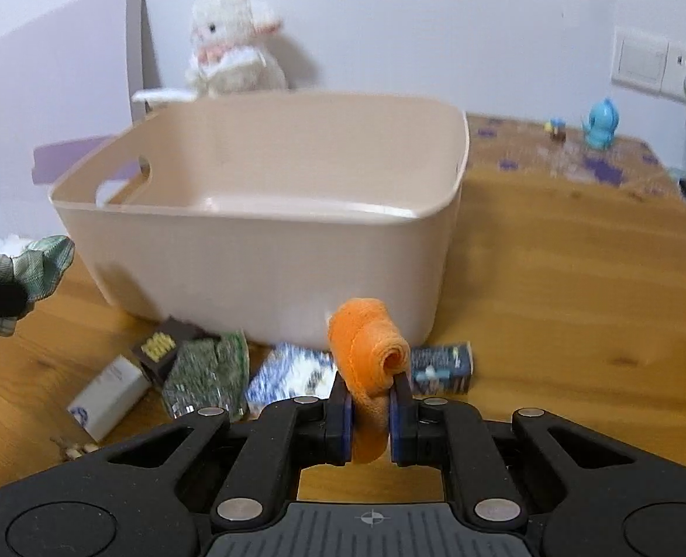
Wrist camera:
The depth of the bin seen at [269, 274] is 24 centimeters.
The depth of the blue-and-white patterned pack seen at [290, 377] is 25 centimeters.
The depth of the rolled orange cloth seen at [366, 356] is 12 centimeters.
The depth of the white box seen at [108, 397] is 26 centimeters.
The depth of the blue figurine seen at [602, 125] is 50 centimeters.
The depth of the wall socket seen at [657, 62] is 47 centimeters.
